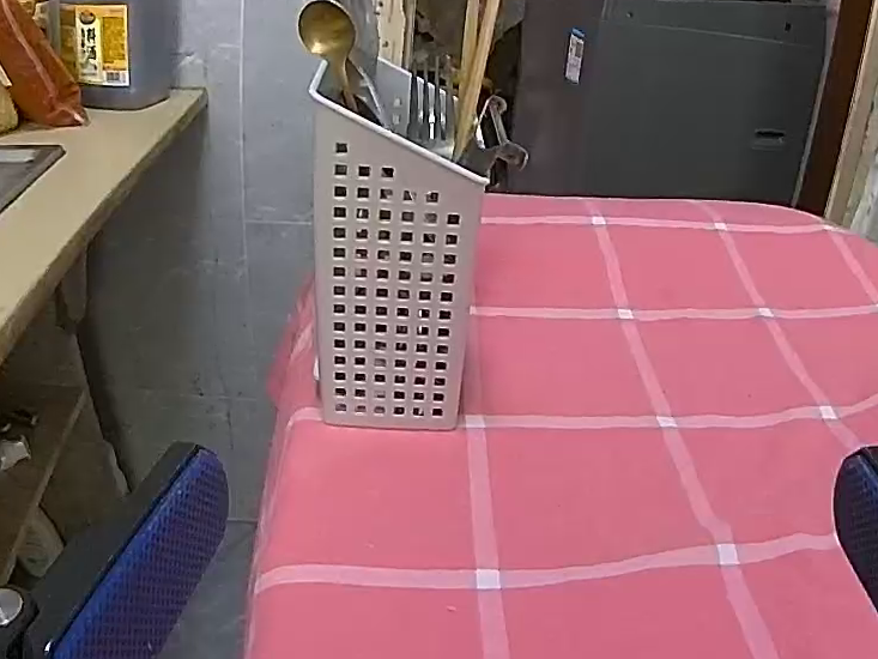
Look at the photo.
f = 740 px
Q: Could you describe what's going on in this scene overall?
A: A tall holder full of utensils stands on a cloth-covered table, with the two fingers of a gripper reaching in from the sides. To the left is a counter with a large container on it, and a dark grey appliance or cabinet stands in the background.
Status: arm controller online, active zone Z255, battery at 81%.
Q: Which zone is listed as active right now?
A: The active zone is Z255.
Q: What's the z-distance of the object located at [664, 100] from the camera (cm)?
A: around 135.0 centimetres
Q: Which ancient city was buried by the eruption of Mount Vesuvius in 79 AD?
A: Pompeii was buried by that eruption, along with nearby towns such as Herculaneum.
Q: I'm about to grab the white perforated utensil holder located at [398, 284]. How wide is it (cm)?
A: around 7.2 centimetres
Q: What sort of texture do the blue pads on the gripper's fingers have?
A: A fine mesh-like grid
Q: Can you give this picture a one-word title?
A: Kitchenware
